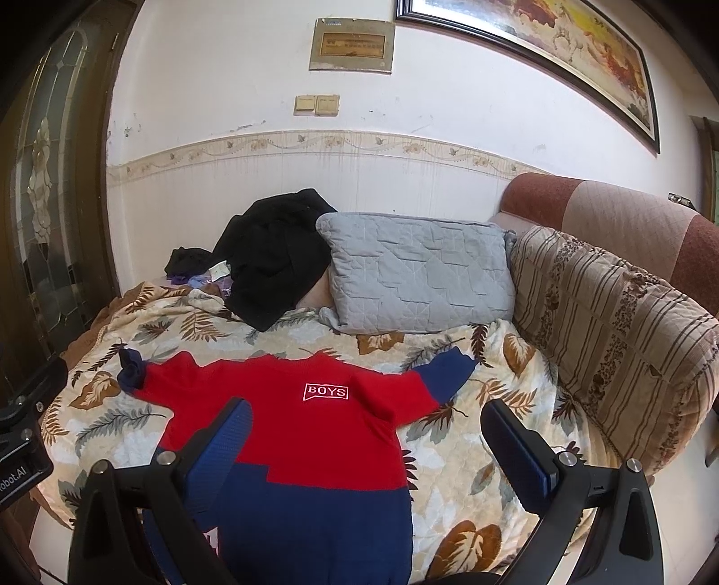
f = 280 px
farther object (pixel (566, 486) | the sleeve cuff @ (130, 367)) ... The sleeve cuff @ (130, 367)
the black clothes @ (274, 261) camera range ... 77 centimetres
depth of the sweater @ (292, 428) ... 43 centimetres
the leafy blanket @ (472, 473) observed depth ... 37 centimetres
